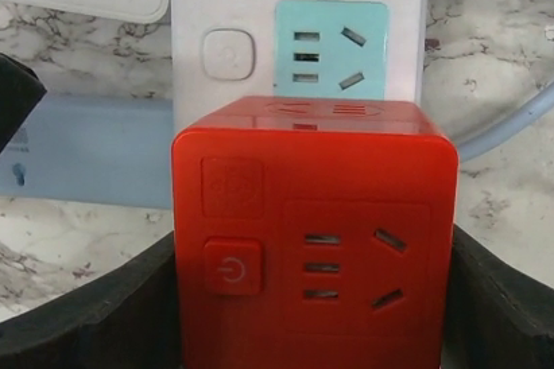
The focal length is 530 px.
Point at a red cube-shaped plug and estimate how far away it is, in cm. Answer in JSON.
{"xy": [316, 205], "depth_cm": 10.6}
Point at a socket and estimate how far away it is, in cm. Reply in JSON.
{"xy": [330, 43], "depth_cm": 16.0}
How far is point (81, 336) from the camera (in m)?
0.076
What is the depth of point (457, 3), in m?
0.197
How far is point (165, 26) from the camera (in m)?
0.224
